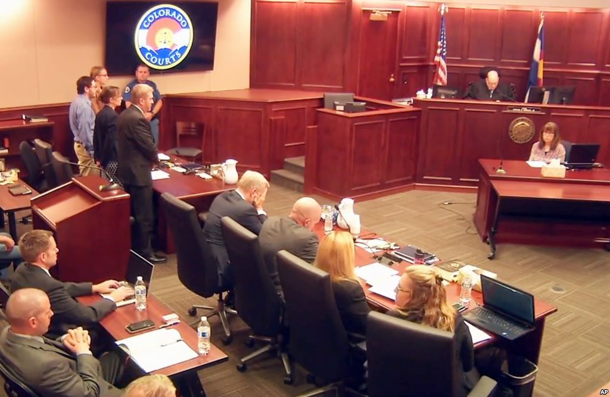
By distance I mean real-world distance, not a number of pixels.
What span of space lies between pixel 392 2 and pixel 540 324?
8202mm

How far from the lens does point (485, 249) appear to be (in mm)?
6926

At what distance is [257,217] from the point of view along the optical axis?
4832mm

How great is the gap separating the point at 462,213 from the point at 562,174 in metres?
1.47

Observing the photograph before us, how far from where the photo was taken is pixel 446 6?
11.8 meters

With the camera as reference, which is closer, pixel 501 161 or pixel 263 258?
pixel 263 258

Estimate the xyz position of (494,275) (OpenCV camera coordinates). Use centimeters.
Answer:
(124, 50, 425)

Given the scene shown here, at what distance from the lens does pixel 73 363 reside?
3.19 meters

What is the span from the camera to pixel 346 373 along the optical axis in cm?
378

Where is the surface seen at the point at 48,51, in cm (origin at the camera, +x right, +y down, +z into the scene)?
(-323, -185, 816)

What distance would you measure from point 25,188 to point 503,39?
9.17m

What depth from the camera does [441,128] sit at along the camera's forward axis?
344 inches

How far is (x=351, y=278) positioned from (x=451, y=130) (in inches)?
215

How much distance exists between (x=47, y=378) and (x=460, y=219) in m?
5.79

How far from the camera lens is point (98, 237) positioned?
15.9ft

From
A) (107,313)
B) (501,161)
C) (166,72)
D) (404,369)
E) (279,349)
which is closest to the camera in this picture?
(404,369)

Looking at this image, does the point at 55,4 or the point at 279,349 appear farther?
the point at 55,4

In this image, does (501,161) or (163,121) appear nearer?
(501,161)

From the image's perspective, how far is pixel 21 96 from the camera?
26.4 ft

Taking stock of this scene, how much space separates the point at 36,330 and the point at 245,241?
136 cm

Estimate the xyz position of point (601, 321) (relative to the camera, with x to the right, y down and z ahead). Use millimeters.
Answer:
(2471, 1026, 5391)

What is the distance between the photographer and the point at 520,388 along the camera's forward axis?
3754 millimetres

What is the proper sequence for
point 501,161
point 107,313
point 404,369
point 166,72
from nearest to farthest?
1. point 404,369
2. point 107,313
3. point 501,161
4. point 166,72
